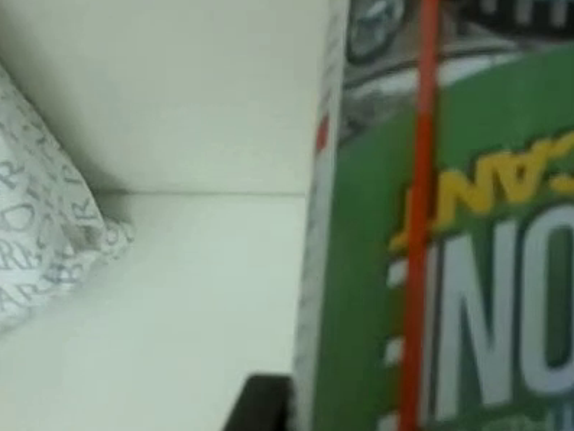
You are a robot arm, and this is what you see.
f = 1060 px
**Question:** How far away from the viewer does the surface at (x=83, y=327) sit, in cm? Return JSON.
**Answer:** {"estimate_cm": 46.1}

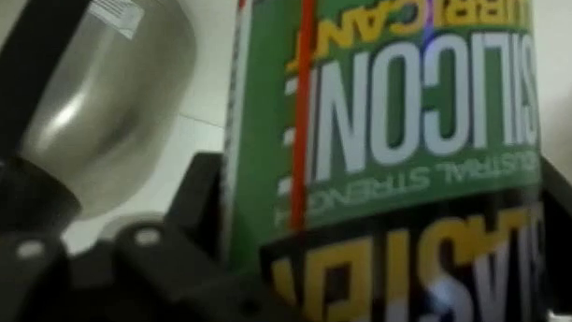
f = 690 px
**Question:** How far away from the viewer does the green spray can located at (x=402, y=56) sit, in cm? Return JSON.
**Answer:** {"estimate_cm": 12.1}

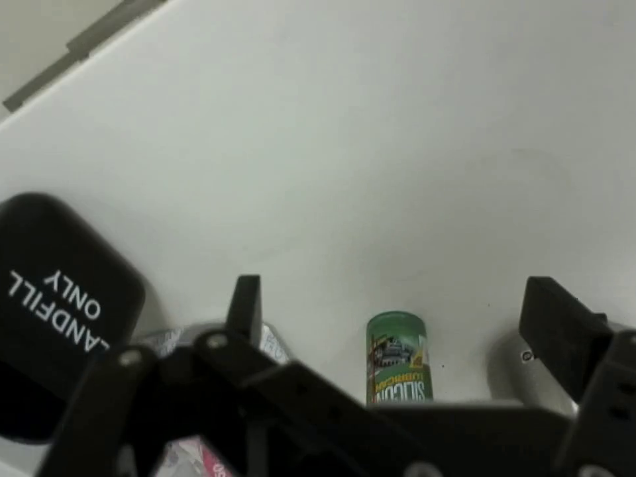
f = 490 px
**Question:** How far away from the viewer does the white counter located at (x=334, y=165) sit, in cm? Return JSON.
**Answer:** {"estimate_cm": 41.0}

